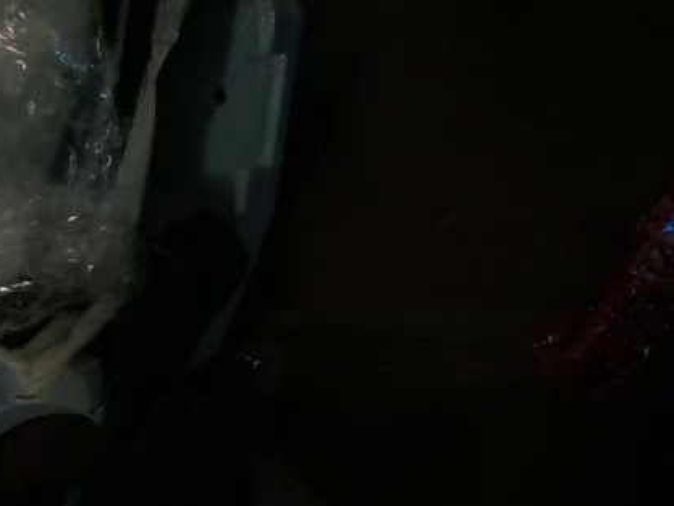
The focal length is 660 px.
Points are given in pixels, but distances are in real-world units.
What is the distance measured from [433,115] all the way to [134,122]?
0.055 m

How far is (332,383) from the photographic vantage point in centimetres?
12.1

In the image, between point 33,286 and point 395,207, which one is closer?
point 33,286

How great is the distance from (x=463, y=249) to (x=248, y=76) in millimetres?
50

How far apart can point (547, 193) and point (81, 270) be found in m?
0.082

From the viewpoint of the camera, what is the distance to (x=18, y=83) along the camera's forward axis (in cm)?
10.3

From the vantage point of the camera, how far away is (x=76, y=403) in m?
0.114

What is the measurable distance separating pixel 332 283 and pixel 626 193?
57mm

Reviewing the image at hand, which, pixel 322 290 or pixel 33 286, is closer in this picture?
pixel 33 286

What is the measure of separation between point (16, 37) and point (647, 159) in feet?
0.354

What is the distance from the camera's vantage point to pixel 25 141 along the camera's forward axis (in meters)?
0.104

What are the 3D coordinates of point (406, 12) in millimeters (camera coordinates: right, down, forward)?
(14, -49, 134)

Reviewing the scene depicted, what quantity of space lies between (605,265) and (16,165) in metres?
0.099

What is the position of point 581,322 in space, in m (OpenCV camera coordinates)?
(0.044, 0.013, 0.115)

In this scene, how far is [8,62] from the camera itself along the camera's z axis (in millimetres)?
103

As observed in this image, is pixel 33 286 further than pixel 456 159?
No

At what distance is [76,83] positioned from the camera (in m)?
0.106

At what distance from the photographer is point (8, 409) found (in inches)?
4.56

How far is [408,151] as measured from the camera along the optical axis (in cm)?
12.8

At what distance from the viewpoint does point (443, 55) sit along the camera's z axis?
130mm

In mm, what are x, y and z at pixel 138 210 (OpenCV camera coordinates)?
(-32, -7, 111)
